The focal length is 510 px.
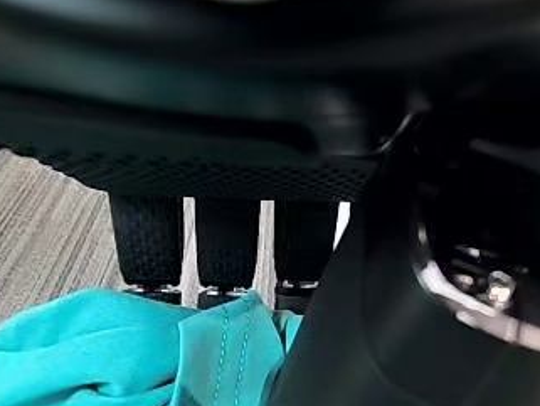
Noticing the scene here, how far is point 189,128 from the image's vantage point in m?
0.07

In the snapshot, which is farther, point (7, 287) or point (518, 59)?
point (7, 287)

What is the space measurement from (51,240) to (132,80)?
770 mm

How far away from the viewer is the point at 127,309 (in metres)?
0.10

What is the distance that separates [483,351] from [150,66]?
0.140ft

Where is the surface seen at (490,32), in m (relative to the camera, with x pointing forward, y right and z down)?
(0.050, 0.020, -0.015)

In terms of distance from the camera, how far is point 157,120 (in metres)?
0.06

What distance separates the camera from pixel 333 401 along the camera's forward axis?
5.7 centimetres

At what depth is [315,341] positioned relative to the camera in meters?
0.06

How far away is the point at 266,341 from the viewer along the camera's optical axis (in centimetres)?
9.7

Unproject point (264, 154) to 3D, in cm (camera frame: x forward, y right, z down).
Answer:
(7.2, -0.1, -0.6)

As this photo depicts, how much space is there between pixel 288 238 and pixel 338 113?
6.9 centimetres

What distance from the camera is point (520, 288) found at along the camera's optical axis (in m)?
0.05

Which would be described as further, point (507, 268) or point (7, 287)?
point (7, 287)

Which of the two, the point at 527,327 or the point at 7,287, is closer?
the point at 527,327

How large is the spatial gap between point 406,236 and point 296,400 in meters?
0.03

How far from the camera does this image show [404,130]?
6.3 centimetres

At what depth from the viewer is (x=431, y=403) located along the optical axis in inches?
1.95

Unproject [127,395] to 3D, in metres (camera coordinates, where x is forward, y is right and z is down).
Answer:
(0.091, -0.027, 0.036)

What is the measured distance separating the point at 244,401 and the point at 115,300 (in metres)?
0.04

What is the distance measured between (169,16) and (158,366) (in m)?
0.07
